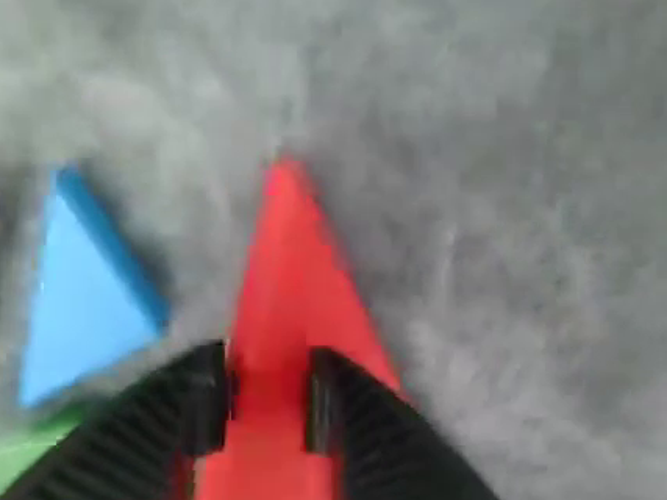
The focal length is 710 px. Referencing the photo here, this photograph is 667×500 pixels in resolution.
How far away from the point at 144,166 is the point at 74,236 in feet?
0.055

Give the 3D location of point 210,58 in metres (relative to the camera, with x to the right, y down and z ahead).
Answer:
(-0.020, -0.031, 0.112)

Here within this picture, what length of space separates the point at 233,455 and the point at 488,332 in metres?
0.052

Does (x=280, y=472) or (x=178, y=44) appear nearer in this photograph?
(x=178, y=44)

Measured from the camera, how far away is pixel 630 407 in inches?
5.51

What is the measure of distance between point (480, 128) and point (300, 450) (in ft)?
0.218

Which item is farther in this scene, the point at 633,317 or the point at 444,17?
the point at 633,317

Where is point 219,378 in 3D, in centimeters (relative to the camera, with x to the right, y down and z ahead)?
(-1.8, 2.1, 11.2)

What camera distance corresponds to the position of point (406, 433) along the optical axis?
0.102 metres

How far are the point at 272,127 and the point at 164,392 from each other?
0.046 m

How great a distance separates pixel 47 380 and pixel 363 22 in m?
0.084

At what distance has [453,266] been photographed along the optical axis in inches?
5.04

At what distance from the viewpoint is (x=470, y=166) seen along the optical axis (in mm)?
121

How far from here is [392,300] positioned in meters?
0.130

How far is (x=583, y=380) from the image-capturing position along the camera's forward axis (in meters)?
0.138

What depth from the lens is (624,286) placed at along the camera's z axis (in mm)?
130

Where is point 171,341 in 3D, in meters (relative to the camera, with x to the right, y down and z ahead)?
(-0.031, 0.017, 0.133)

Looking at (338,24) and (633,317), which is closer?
(338,24)

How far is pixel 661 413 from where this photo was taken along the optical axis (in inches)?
5.54

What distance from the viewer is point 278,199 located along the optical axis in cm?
11.8
